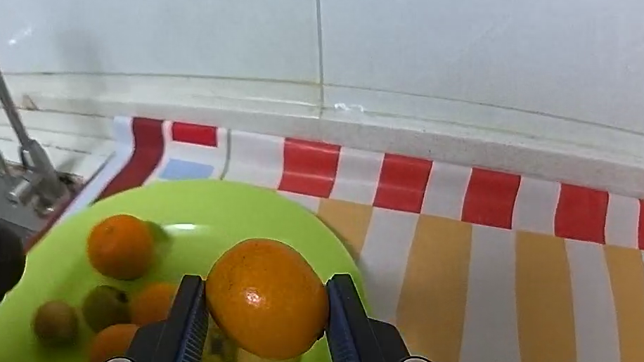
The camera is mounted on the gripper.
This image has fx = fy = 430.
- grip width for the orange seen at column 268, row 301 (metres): 0.03
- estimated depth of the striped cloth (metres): 0.21
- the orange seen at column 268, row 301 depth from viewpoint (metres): 0.10
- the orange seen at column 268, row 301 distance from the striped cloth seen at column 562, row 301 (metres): 0.21
